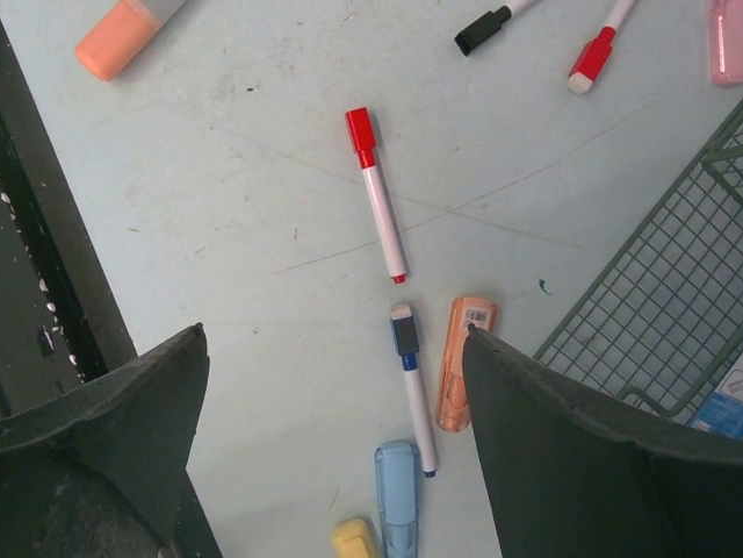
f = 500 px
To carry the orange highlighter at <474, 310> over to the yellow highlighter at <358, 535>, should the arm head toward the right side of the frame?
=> no
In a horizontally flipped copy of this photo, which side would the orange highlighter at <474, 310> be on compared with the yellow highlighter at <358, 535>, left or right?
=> left
